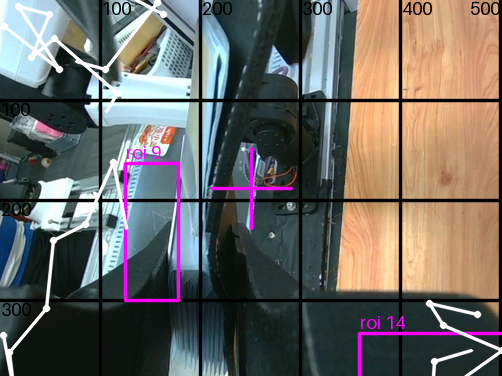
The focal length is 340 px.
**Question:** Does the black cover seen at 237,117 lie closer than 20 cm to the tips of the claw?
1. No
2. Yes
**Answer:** 2

